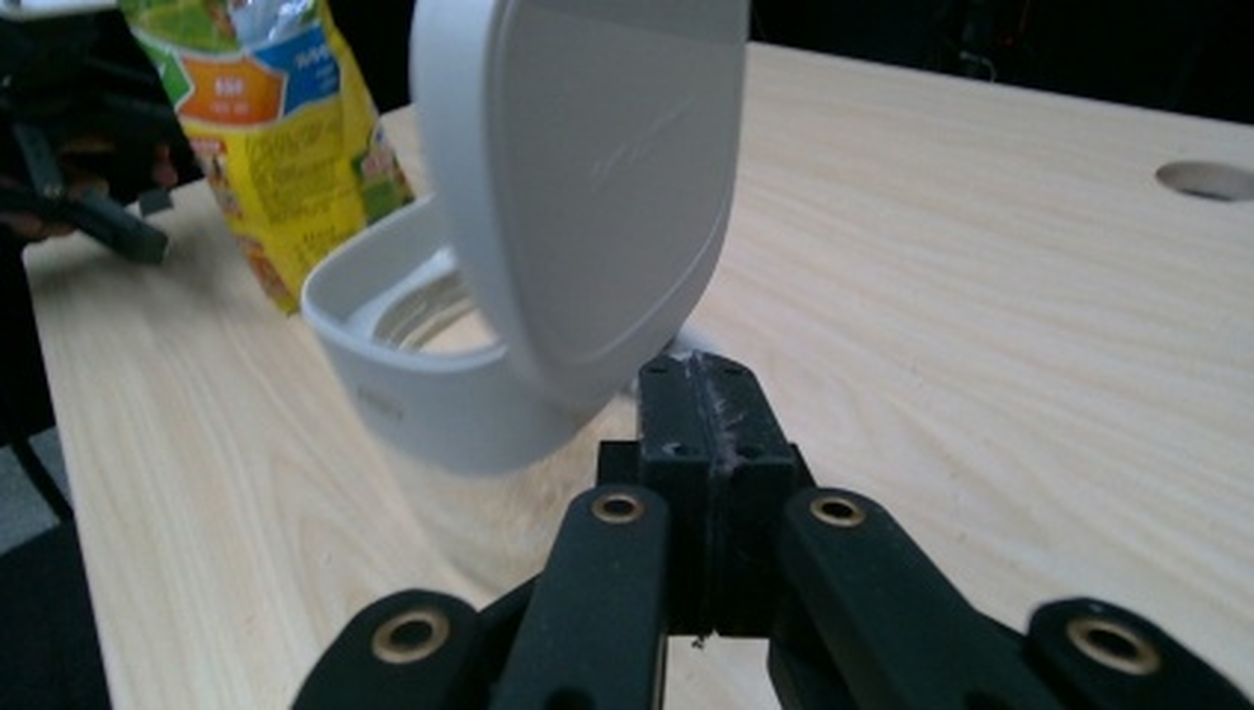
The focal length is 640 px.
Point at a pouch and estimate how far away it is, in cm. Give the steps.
Pixel: (255, 122)
Endpoints: (199, 161), (361, 80)
Size in the image = √((361 - 199)² + (161 - 80)²) = 181 px
Actual size ≈ 8.2 cm
Distance = focal length × actual size / size in the image = 640 × 8.2 / 181 = 29.0 cm
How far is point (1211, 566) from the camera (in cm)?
18.6
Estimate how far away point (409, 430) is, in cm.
15.3
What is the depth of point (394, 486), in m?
0.24
